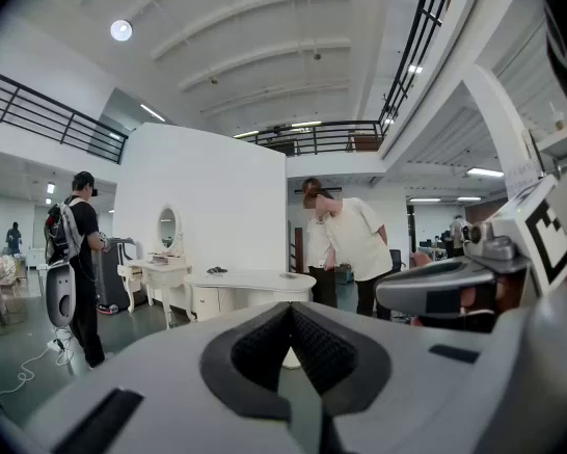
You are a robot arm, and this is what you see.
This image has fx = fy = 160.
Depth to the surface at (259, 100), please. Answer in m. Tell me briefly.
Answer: Looking through the camera, the surface at (259, 100) is about 4.88m away.
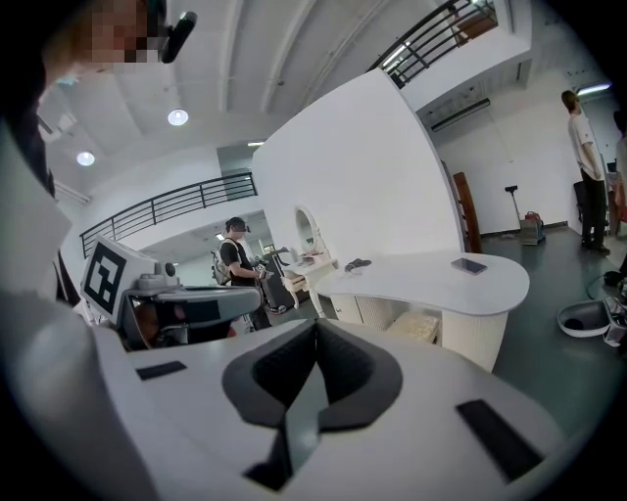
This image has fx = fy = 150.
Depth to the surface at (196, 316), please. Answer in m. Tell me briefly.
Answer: Looking through the camera, the surface at (196, 316) is about 0.11m away.
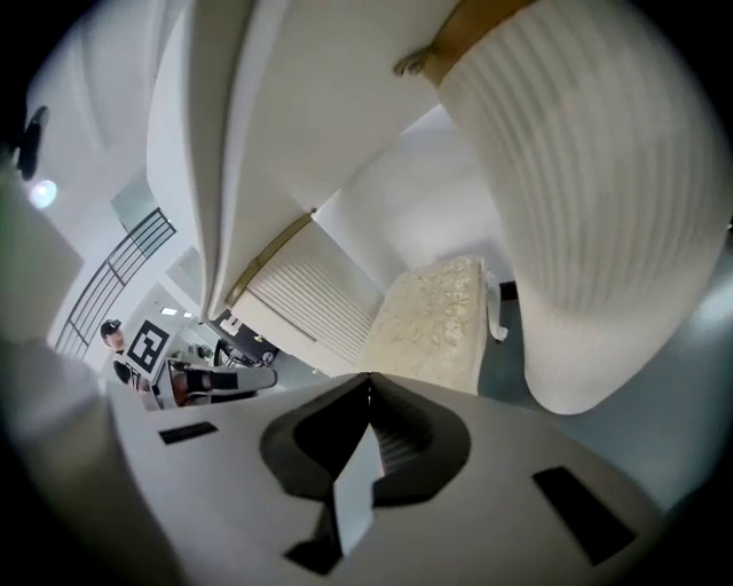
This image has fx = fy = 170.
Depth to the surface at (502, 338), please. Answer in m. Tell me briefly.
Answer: Looking through the camera, the surface at (502, 338) is about 0.61m away.
